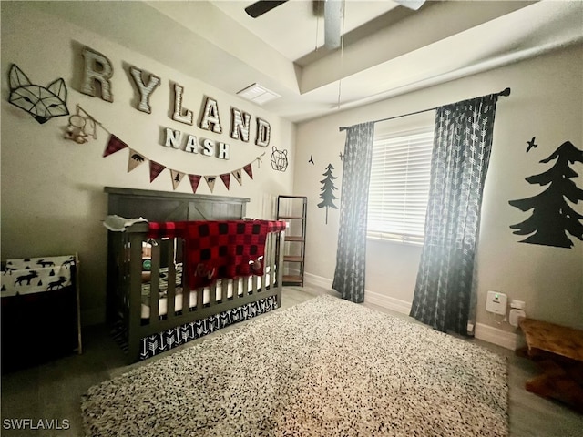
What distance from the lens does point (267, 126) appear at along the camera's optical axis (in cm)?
293

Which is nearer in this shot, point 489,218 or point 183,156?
point 489,218

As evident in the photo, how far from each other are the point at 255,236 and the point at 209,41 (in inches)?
64.7

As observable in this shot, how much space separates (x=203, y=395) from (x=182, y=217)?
1588 millimetres

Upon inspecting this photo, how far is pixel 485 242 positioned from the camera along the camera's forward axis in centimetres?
186

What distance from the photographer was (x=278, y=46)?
85.2 inches

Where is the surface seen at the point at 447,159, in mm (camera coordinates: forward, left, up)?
(1983, -1454, 547)

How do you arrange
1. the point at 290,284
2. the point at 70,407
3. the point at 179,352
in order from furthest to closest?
the point at 290,284 > the point at 179,352 > the point at 70,407

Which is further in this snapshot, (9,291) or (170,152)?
(170,152)

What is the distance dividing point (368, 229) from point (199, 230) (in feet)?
6.30

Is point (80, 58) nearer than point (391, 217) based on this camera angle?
Yes

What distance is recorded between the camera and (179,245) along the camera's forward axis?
2.17m

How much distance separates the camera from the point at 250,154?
2.79 meters

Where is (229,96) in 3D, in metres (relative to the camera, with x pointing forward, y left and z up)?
(2.52, 0.74, 1.44)

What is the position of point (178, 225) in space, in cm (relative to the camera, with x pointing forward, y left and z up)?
(149, 79, -5)

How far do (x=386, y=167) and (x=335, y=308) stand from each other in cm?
169

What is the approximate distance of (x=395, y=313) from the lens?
2283 mm

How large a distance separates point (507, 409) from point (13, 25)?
382 cm

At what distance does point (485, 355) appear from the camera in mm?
1594

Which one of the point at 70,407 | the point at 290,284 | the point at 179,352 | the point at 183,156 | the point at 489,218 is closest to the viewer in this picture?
the point at 70,407

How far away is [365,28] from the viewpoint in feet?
6.32

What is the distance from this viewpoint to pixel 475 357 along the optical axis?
157cm

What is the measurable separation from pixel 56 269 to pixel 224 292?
3.48 ft
